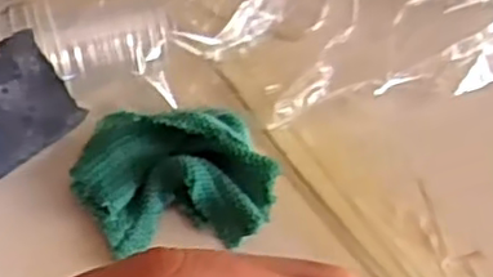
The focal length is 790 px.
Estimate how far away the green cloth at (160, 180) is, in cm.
47.6
